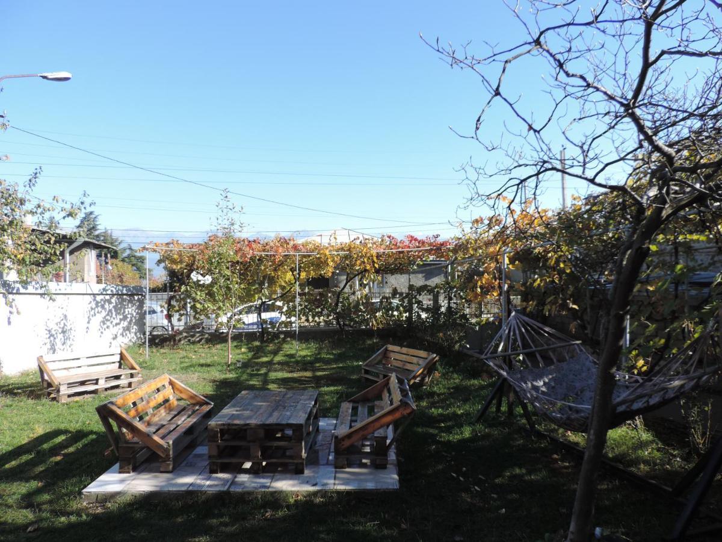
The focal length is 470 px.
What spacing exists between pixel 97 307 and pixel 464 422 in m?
8.97

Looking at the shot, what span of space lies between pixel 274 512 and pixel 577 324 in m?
4.76

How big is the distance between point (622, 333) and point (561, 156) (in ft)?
3.41

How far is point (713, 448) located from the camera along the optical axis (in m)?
3.10

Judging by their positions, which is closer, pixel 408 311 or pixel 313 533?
pixel 313 533

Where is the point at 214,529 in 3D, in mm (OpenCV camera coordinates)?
(-1024, 1806, 3275)

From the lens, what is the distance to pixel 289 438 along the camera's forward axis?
4.46m

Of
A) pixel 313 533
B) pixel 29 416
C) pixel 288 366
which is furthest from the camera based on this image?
pixel 288 366

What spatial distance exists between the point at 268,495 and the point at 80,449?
7.81 feet

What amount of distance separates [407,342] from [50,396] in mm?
7018

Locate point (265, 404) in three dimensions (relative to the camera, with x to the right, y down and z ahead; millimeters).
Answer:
(-934, 1306, 4590)

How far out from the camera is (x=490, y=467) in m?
4.30

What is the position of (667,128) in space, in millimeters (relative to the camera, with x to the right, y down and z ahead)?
(1678, -779, 2564)

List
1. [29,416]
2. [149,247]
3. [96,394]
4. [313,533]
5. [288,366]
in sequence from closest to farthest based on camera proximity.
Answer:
1. [313,533]
2. [29,416]
3. [96,394]
4. [288,366]
5. [149,247]

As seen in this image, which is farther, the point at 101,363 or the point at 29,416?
the point at 101,363

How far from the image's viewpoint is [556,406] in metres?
3.82

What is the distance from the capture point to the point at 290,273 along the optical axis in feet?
40.4

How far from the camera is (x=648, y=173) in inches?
125

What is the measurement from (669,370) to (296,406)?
3095 millimetres

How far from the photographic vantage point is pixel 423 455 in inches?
179

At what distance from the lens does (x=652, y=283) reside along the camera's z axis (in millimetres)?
4477

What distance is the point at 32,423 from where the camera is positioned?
5.57 m

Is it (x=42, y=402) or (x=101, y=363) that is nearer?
(x=42, y=402)
